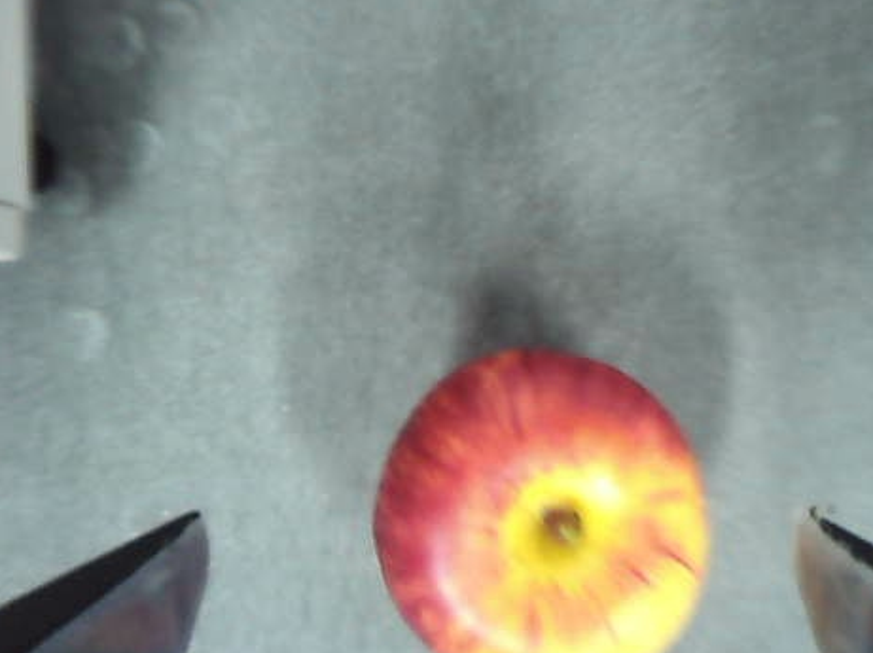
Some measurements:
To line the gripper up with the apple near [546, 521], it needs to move 0.7 cm right.
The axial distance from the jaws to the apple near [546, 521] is 3.5 cm.
